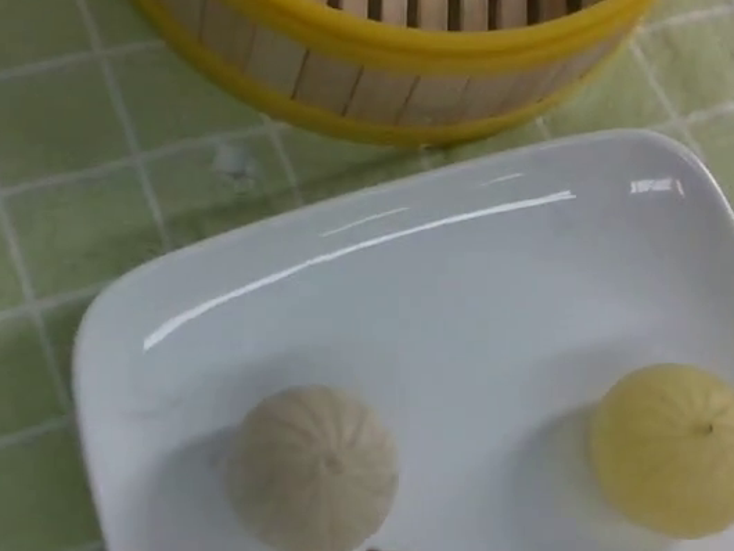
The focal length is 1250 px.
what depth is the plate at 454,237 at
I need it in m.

It's about 0.428m away.

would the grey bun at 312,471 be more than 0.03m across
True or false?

true

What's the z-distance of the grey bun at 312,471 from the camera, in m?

The grey bun at 312,471 sits about 0.364m away.

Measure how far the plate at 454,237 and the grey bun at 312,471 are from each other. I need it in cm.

~10.9cm

